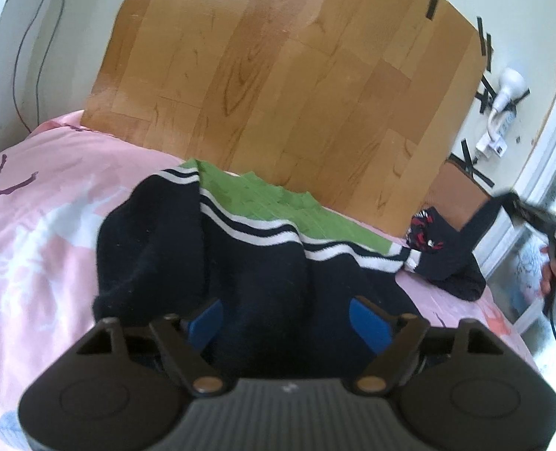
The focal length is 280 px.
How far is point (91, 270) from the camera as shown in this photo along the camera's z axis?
18.5cm

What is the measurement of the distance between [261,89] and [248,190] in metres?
0.182

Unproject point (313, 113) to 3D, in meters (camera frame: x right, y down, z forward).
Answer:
(0.063, -0.206, 0.474)

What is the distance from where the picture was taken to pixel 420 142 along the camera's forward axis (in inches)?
20.31

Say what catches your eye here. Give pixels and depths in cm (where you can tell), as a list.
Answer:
- green garment [267, 201]: 43.9 cm
- white hair dryer [507, 90]
- bed [41, 213]

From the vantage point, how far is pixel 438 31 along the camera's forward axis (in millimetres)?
388

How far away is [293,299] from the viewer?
239mm

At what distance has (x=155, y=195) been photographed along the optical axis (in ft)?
0.896

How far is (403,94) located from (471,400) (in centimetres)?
55.4

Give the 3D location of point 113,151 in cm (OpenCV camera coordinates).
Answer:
(-26.1, -11.9, 37.0)

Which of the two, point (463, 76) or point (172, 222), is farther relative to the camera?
point (463, 76)

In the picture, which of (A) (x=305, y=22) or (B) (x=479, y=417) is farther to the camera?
(A) (x=305, y=22)

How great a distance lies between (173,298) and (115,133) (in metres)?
0.401

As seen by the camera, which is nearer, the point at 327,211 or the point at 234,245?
the point at 234,245

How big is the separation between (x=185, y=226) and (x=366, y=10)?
476 mm

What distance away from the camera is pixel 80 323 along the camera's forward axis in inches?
5.68

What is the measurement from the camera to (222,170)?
0.509m

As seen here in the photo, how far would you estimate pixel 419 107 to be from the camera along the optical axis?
0.476 metres
